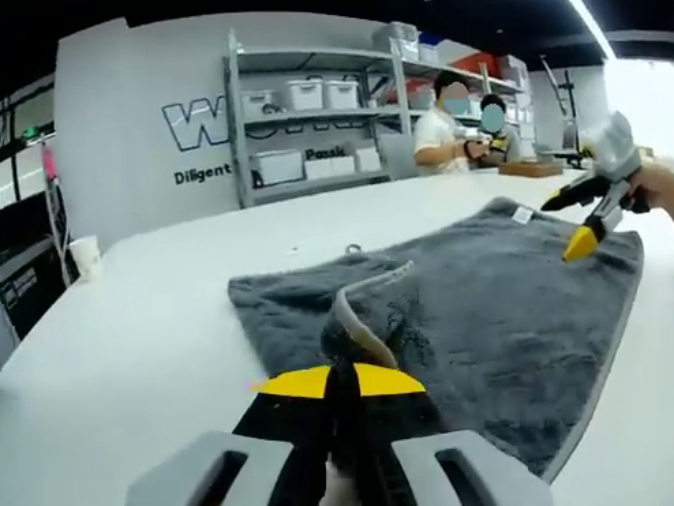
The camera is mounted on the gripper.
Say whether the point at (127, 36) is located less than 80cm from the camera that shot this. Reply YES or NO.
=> NO
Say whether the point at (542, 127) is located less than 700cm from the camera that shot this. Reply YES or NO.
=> YES
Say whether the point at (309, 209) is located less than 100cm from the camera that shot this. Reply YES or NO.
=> YES
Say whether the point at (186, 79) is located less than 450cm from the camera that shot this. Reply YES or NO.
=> YES
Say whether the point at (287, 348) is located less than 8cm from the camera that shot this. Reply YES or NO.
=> NO
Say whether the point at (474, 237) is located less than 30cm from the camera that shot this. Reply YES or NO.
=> NO
